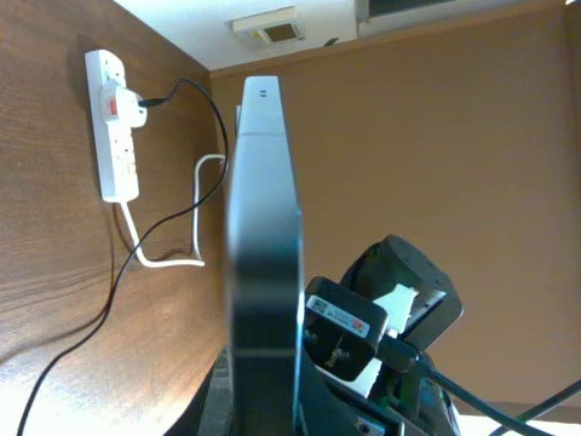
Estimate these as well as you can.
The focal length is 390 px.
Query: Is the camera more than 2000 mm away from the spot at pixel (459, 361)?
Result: Nope
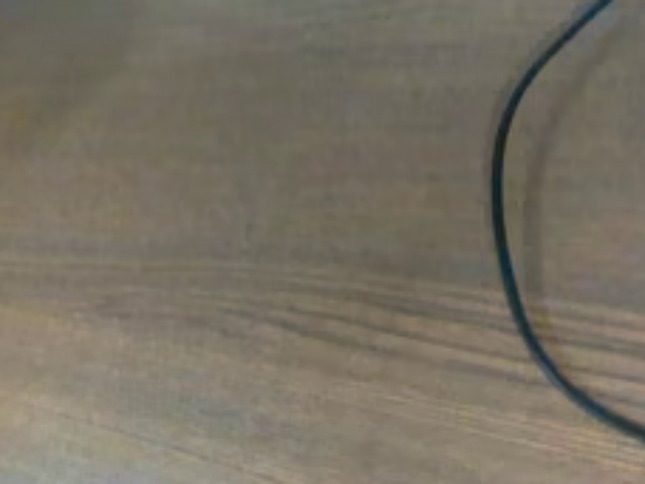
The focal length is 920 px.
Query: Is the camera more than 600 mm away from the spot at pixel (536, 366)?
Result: Nope
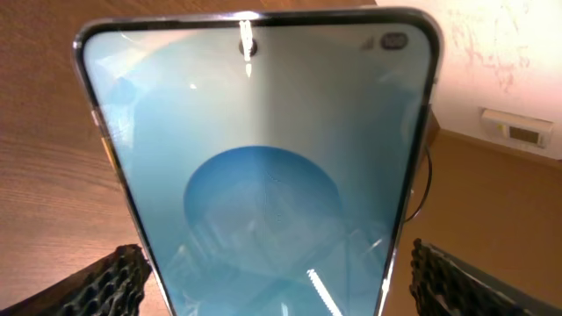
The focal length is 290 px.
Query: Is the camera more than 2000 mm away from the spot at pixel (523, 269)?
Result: Nope
